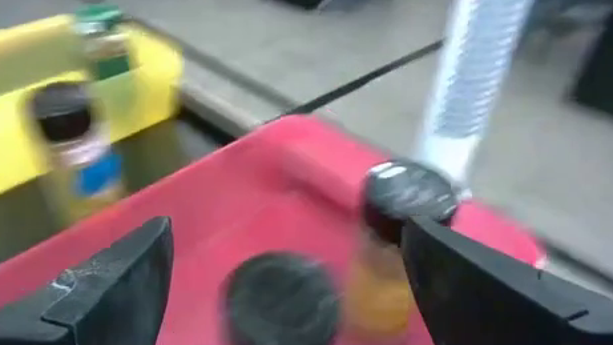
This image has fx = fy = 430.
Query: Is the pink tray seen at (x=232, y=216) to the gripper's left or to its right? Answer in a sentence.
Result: To center on the pink tray seen at (x=232, y=216), the arm must translate left.
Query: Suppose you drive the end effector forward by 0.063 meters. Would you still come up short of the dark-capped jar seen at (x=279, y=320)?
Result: No.
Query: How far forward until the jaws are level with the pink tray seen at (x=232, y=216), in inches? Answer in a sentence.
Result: In the pointing direction, the distance still to close between the jaws and the pink tray seen at (x=232, y=216) is 7.5 inches.
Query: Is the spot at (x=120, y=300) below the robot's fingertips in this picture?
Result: Yes.
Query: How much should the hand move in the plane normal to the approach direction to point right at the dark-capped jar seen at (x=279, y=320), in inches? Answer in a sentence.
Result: The alignment correction needed for the dark-capped jar seen at (x=279, y=320) in the gripper's frame is 0.1 inches left and 2.0 inches down.
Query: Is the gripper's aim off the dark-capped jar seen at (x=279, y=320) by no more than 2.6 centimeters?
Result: No.
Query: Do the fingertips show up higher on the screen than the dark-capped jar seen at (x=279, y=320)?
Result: Yes.
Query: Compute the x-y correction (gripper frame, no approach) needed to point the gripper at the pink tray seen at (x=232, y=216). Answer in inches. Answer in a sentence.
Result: The alignment correction needed for the pink tray seen at (x=232, y=216) in the gripper's own frame is 1.2 inches left and 3.7 inches down.
